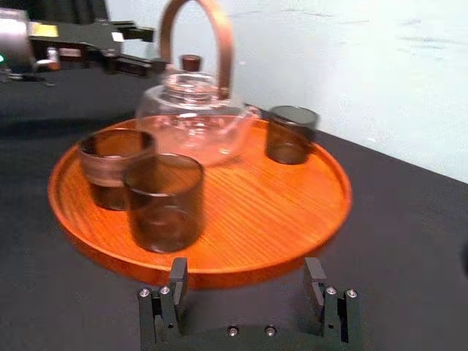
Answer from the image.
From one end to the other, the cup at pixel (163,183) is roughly 87 mm.
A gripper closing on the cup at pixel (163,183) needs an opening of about 59 mm.
